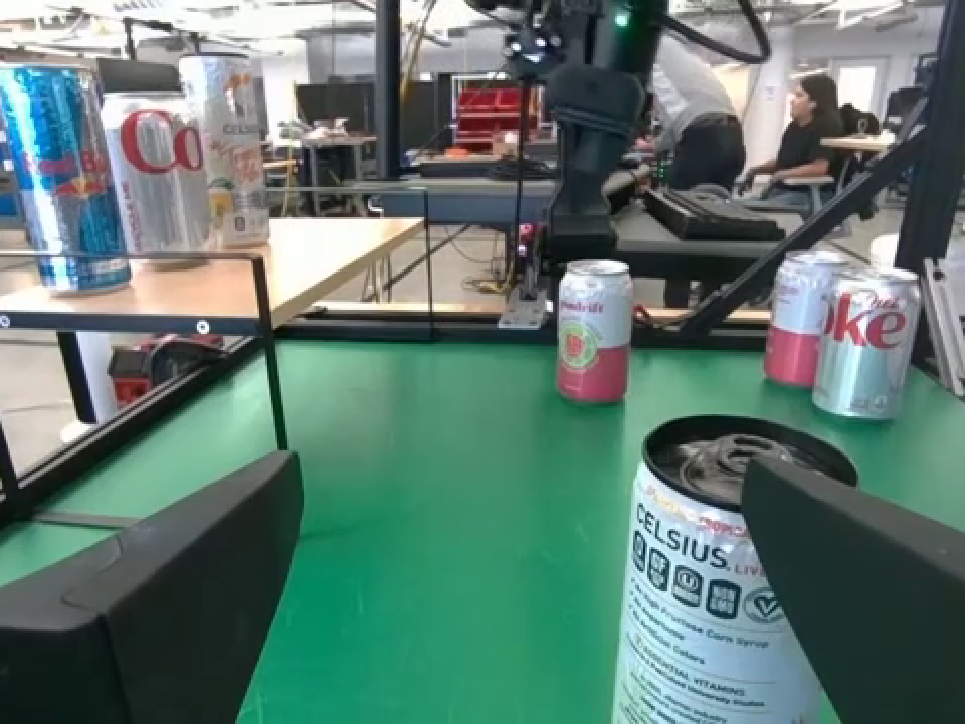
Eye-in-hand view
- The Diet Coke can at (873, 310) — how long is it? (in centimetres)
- about 12.2 centimetres
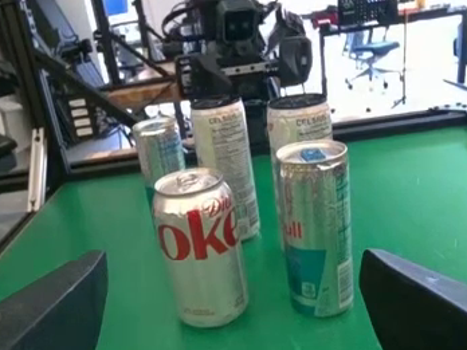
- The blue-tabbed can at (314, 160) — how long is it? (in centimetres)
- about 14.3 centimetres
